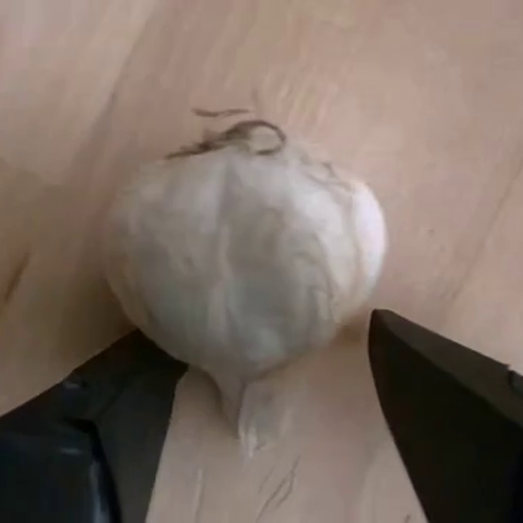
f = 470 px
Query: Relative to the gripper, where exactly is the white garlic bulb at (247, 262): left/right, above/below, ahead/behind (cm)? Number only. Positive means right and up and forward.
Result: (-0.5, 2.0, -0.1)
